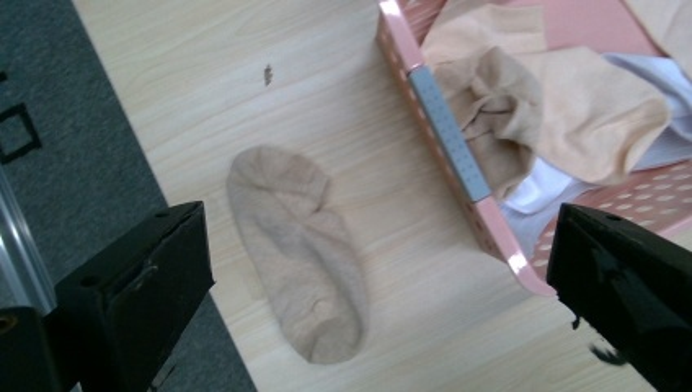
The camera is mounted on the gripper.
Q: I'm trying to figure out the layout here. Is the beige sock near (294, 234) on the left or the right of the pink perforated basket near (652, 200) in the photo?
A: left
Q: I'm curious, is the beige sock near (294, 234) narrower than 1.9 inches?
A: nope
